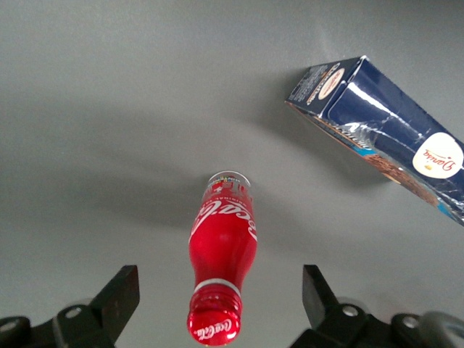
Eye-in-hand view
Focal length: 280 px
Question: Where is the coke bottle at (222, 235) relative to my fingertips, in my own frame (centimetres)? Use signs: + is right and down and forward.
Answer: (0.1, -0.6, 3.8)

